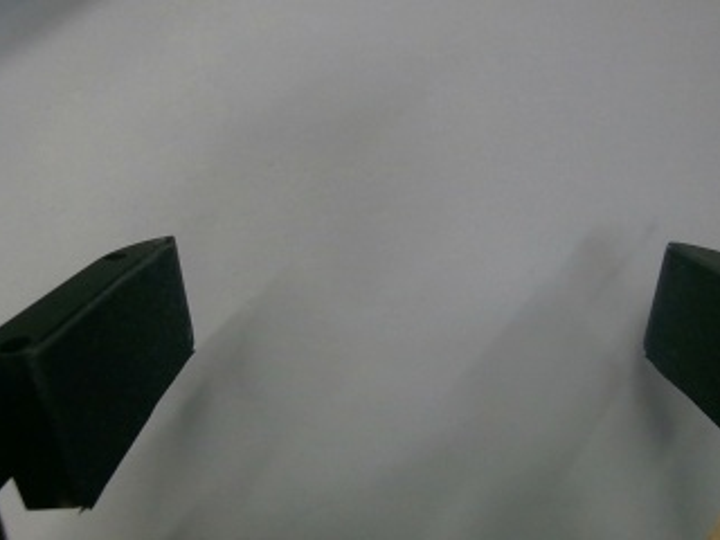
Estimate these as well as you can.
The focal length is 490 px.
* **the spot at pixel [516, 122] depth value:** 0.128 meters
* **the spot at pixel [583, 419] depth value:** 0.101 meters
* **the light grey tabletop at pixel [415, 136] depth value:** 0.129 meters
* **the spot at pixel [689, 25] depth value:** 0.134 meters
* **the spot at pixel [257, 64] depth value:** 0.141 meters
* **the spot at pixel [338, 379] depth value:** 0.109 meters
